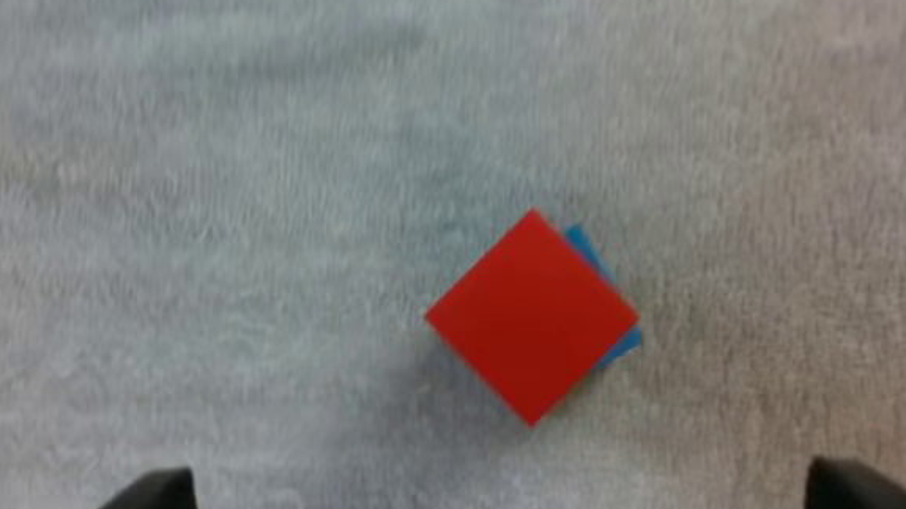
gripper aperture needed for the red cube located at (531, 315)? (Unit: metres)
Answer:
about 0.039 m
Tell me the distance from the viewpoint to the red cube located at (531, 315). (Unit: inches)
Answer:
about 9.4 in
